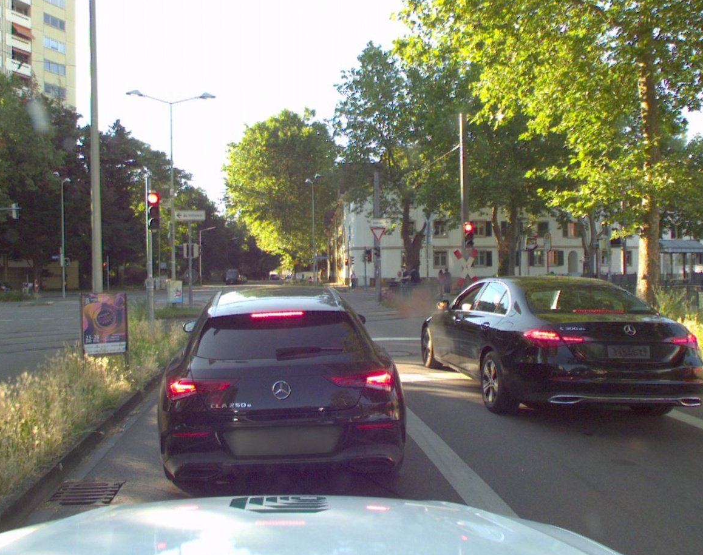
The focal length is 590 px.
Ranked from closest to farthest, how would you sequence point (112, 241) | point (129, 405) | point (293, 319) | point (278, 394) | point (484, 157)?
point (278, 394) → point (293, 319) → point (129, 405) → point (484, 157) → point (112, 241)

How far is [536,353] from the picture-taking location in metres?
5.73

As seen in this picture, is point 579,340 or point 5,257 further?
point 5,257

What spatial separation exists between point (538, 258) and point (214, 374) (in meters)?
62.7

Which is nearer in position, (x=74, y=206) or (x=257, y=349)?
(x=257, y=349)

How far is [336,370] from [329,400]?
278 millimetres

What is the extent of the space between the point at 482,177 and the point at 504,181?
2010 mm

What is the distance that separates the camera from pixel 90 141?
797 cm

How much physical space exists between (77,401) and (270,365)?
9.93 ft

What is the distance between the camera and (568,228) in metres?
64.6

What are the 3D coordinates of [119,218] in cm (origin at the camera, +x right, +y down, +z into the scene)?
(-2425, -609, 5819)

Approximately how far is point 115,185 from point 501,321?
58.3 metres

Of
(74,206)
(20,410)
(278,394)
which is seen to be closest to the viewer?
(278,394)

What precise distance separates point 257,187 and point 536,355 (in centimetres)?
5719

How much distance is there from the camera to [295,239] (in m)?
64.9

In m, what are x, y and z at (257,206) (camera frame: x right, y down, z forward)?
(-10.52, -7.53, 62.22)

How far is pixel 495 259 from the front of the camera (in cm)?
6123

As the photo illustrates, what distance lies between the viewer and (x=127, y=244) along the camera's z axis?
186 ft

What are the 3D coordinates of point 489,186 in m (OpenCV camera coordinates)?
(7.13, -4.87, 33.21)

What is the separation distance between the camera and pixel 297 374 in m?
3.69

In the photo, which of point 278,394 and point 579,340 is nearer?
point 278,394

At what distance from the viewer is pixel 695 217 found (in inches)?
2133

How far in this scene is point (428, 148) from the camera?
37032mm
